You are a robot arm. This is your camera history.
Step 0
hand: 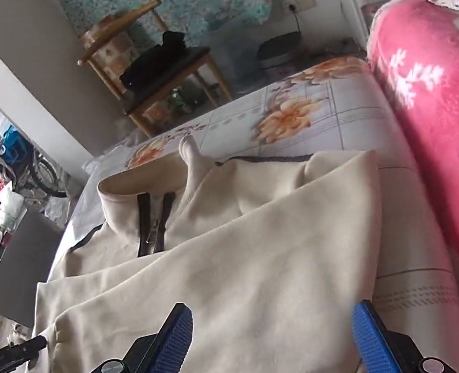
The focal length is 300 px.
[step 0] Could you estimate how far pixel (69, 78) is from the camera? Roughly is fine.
5ft
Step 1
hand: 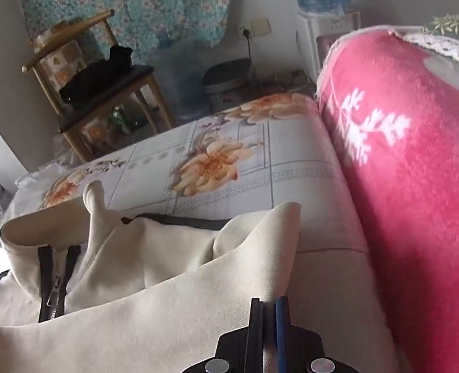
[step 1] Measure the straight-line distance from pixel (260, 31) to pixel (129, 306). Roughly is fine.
5ft
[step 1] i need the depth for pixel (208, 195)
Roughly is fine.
1ft
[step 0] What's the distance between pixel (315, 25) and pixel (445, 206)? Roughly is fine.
5ft
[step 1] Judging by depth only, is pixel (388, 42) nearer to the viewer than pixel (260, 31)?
yes
